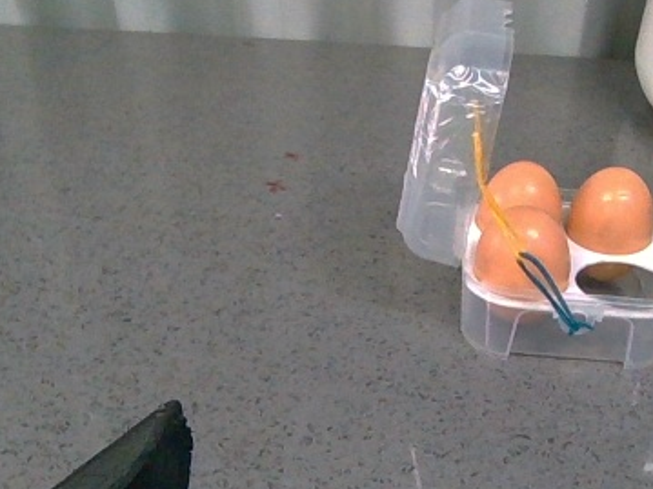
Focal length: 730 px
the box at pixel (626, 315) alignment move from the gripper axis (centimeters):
7.9 to the right and 9.8 down
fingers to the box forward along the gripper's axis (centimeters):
18.0
